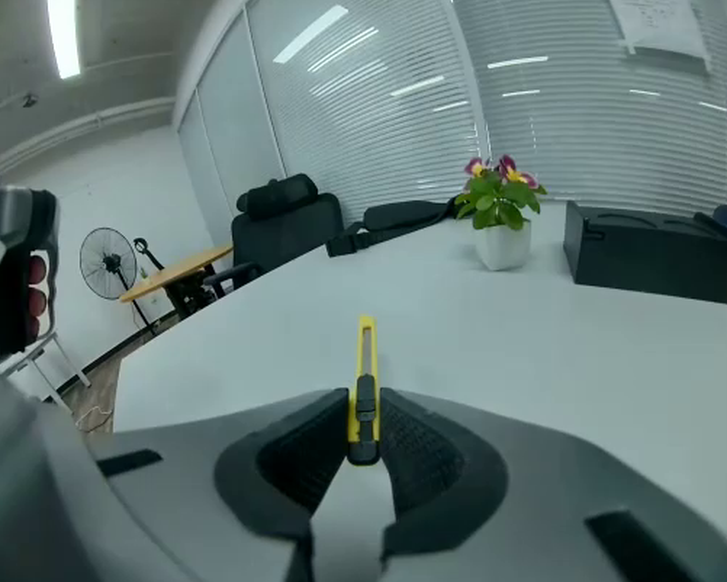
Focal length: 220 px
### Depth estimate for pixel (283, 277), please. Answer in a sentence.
From the look of it, pixel (283, 277) is 0.467 metres from the camera.

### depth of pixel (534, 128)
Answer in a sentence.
The depth of pixel (534, 128) is 0.466 metres.

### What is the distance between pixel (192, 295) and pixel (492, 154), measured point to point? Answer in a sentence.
Between pixel (192, 295) and pixel (492, 154), the distance is 2.168 metres.

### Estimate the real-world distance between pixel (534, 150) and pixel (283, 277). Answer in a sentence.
In the real scene, pixel (534, 150) and pixel (283, 277) are separated by 0.816 metres, point to point.

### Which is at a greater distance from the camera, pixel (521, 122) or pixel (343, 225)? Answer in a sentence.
Out of pixel (521, 122) and pixel (343, 225), the one further from the camera is pixel (343, 225).

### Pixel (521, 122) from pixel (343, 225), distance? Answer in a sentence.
Measured in 3D, the distance from pixel (521, 122) to pixel (343, 225) is 0.829 metres.

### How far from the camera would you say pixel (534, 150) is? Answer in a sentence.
Seen from the camera, pixel (534, 150) lies at a depth of 0.501 metres.

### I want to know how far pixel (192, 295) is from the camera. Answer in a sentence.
The estimated depth of pixel (192, 295) from the camera is 1.575 metres.

